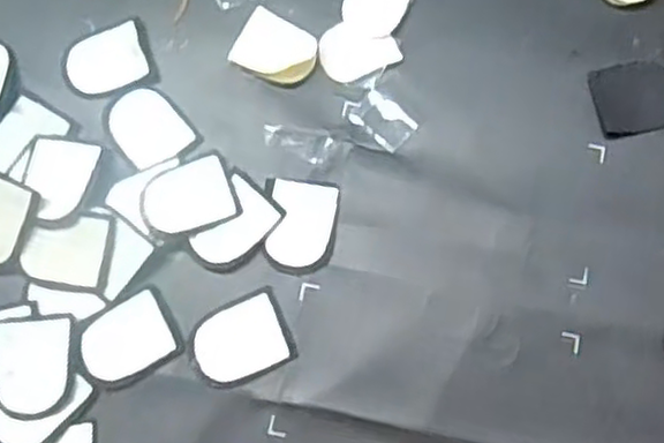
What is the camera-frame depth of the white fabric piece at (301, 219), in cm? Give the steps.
Edge pixels: (305, 181), (294, 271)
Real size across the line of sight ~ 3.3 cm
Size in the image = sqrt((305 - 294)**2 + (271 - 181)**2) = 91 px
Focal length ~ 810 px
Depth = focal length * real size / size in the image = 810 * 3.3 / 91 = 29.4 cm
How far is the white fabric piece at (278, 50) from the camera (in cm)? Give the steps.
Edge pixels: (241, 30), (312, 71)
Real size across the line of sight ~ 3.2 cm
Size in the image = sqrt((312 - 241)**2 + (71 - 30)**2) = 82 px
Depth = focal length * real size / size in the image = 810 * 3.2 / 82 = 31.6 cm
